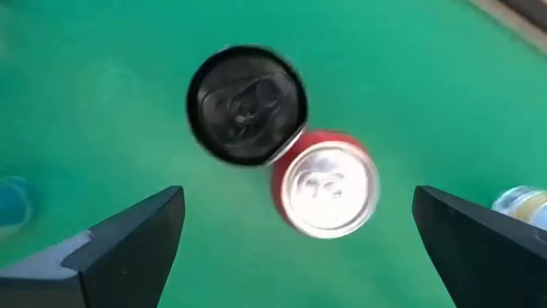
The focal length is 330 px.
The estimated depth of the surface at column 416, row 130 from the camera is thirteen inches.
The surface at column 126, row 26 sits twelve inches from the camera.
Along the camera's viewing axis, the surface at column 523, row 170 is thirteen inches out.
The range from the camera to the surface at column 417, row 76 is thirteen inches.
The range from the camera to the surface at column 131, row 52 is twelve inches.
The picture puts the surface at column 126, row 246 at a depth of three inches.
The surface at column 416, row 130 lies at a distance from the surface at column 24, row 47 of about fifteen inches.
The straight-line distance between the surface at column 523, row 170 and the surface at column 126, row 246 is fifteen inches.
